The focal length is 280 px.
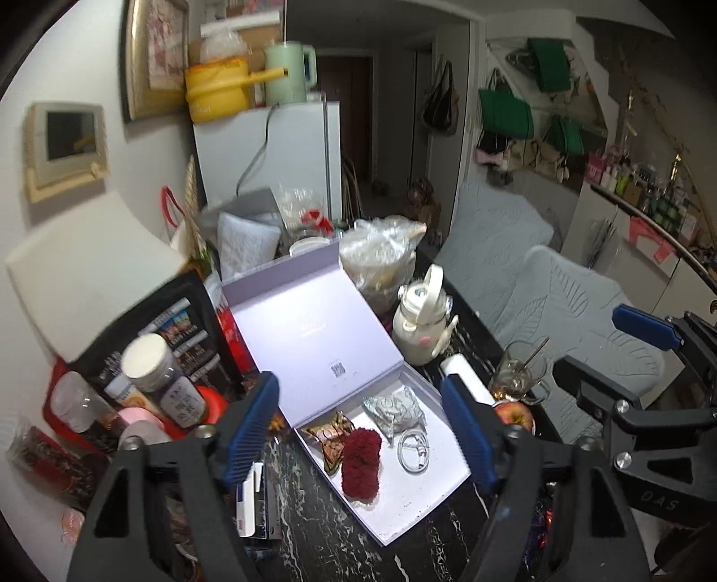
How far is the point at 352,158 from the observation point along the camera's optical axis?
3596mm

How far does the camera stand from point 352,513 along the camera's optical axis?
31.0cm

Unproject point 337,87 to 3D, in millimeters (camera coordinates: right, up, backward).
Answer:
(-260, 2867, -2829)

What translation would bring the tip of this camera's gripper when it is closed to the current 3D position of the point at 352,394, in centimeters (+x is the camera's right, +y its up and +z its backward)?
(-0.7, -11.2, -29.5)

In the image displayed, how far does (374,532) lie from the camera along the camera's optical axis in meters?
0.262

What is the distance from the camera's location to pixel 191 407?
24.9cm

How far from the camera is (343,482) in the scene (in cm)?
32.0

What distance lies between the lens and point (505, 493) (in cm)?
5.3

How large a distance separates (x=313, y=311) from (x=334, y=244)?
0.130 m

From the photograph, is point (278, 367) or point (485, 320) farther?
point (485, 320)

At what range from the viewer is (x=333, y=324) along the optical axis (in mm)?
470

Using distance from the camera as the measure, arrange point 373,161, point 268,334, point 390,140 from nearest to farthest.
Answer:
point 268,334, point 390,140, point 373,161

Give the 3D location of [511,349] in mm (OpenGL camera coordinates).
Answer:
(273, -82, -431)

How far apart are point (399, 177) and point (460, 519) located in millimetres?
3480

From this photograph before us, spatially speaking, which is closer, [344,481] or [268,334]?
[344,481]

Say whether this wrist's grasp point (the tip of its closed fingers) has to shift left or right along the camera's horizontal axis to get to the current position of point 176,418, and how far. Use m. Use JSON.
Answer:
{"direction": "left", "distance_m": 0.201}

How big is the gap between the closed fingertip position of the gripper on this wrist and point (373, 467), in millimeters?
283

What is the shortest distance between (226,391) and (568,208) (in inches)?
92.13

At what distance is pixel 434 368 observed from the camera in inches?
20.84

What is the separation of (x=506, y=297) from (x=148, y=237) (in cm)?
97.5

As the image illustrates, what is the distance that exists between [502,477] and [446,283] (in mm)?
725

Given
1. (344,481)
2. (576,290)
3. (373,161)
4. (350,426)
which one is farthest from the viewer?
(373,161)

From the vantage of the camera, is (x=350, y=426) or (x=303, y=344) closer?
(x=350, y=426)

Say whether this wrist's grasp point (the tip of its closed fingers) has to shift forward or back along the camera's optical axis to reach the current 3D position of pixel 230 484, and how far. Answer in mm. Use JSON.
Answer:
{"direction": "back", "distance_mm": 67}

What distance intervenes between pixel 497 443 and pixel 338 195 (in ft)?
3.437

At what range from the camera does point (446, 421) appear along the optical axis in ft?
1.410

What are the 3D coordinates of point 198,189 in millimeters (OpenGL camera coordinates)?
(-587, 420, -833)
